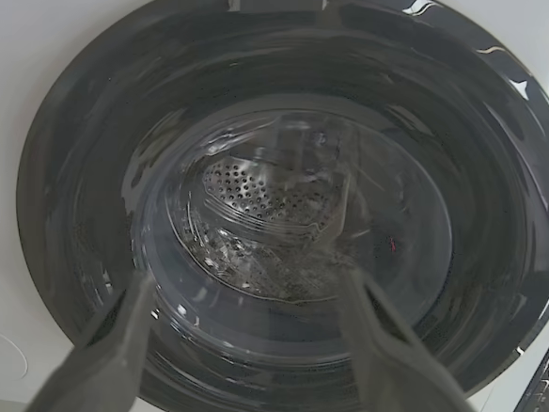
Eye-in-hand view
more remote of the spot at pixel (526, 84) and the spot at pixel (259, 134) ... the spot at pixel (259, 134)
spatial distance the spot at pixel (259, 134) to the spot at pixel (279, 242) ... 130 millimetres
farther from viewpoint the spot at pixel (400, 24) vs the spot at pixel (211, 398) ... the spot at pixel (211, 398)
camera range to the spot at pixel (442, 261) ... 414 millimetres
